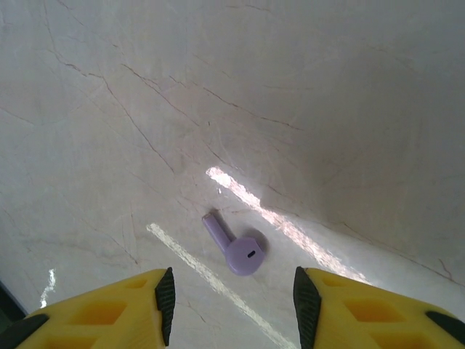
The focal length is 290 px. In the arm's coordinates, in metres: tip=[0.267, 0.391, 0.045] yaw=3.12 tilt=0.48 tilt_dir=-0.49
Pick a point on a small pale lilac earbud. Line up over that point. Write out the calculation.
Small pale lilac earbud: pixel (243, 252)
Spot straight below the gripper: (266, 239)
Offset right in the image ≈ -0.008 m
Offset up in the image ≈ -0.004 m
Image right, in the arm's axes = (cos(yaw), sin(yaw)) = (cos(3.12), sin(3.12)) = (-1.000, 0.022)
Image up, in the arm's axes = (-sin(yaw), cos(yaw)) = (-0.022, -1.000)
Move = offset right × image right + offset up × image up = -0.008 × (-1.000, 0.022) + (-0.004) × (-0.022, -1.000) = (0.008, 0.004) m
Goal = tip + move = (0.267, 0.391) + (0.008, 0.004) = (0.275, 0.395) m
Length of the move = √(0.008² + 0.004²) = 0.009 m
Lined up before the move (within 0.02 m)? 0.009 < 0.02, so yes
